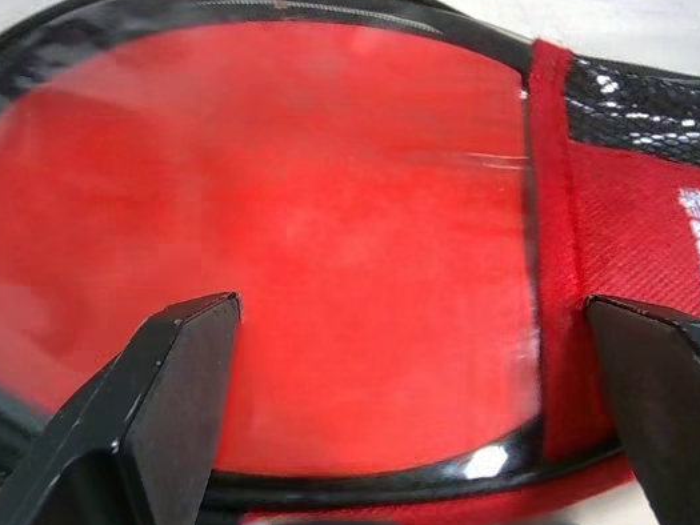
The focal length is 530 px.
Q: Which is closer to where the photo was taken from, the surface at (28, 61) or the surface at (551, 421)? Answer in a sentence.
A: The surface at (551, 421) sits closer.
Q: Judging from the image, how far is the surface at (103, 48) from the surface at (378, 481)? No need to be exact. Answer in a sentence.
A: I get 14 cm.
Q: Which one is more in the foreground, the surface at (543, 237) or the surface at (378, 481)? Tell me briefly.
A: Looks like the surface at (378, 481).
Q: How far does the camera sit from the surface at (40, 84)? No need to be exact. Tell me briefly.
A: 14 cm, roughly.
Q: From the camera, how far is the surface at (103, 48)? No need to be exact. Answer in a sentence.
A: I'd say 15 cm.
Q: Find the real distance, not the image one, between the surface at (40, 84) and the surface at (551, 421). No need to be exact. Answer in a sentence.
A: That's roughly 15 cm.
